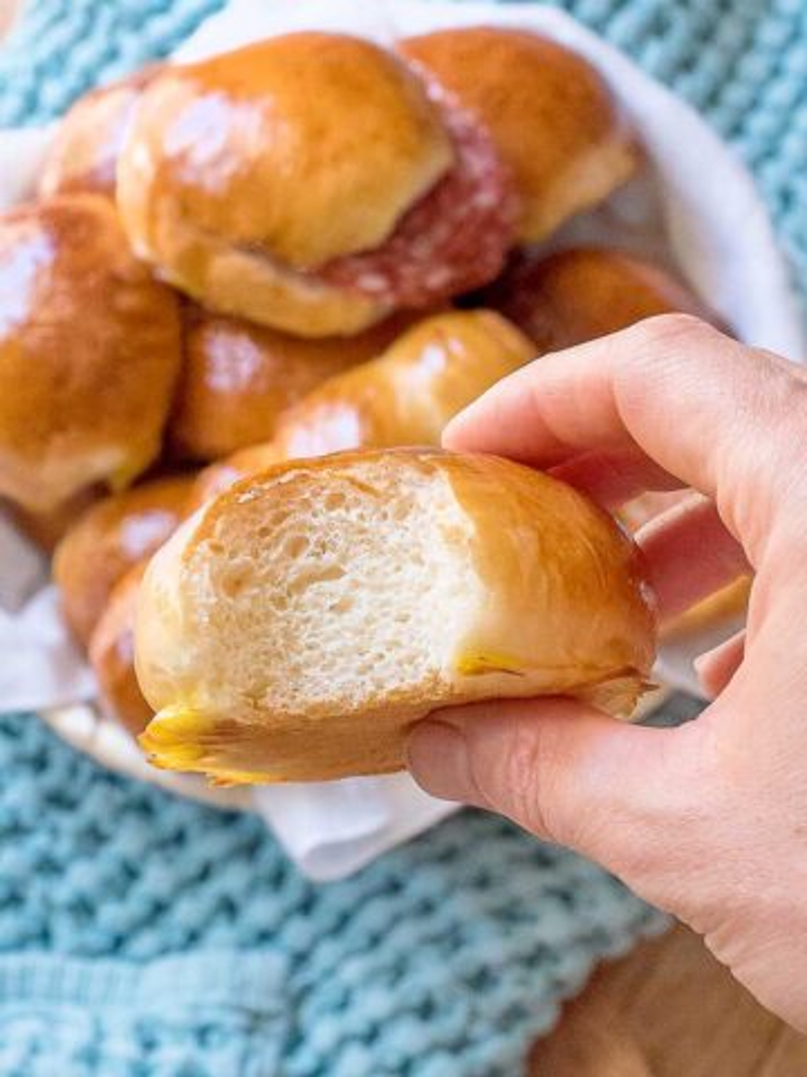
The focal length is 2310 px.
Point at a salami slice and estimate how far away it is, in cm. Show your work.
Location: (442, 227)
Endpoints: (384, 301), (496, 153)
Apparent size = sqrt((496 - 384)**2 + (301 - 153)**2) = 186 px
Actual size ~ 4.1 cm
Distance = focal length * actual size / apparent size = 2310 * 4.1 / 186 = 50.9 cm
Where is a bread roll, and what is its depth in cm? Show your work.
Location: (379, 611)
Endpoints: (137, 660), (639, 562)
Apparent size = sqrt((639 - 137)**2 + (660 - 562)**2) = 511 px
Actual size ~ 7.9 cm
Distance = focal length * actual size / apparent size = 2310 * 7.9 / 511 = 35.7 cm
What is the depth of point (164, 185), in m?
0.505
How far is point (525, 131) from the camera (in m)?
0.522
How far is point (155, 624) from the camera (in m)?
0.358
